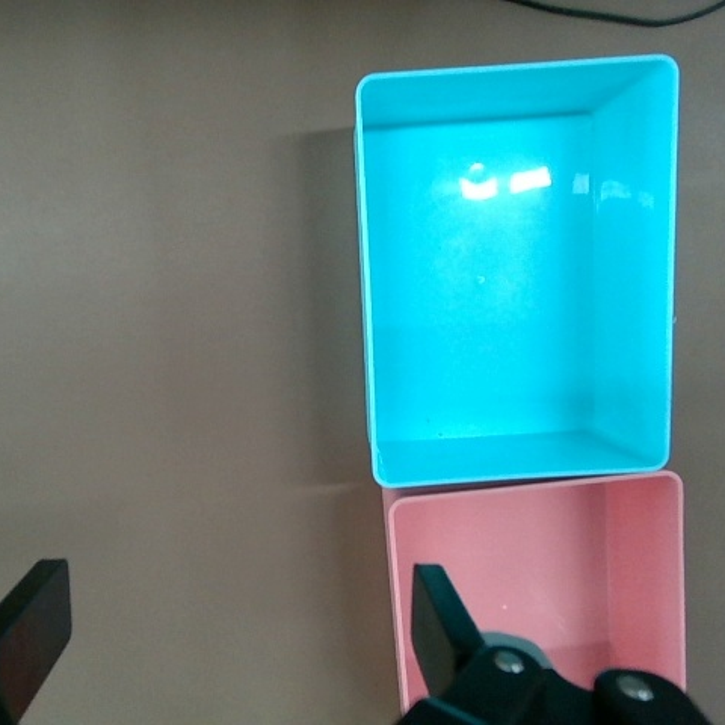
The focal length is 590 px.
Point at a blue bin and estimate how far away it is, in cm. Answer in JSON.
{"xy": [517, 185], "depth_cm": 53.7}
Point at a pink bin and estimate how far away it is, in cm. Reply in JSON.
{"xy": [564, 565], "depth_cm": 57.3}
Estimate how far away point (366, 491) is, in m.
0.571
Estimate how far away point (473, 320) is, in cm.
55.2
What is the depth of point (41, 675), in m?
0.134
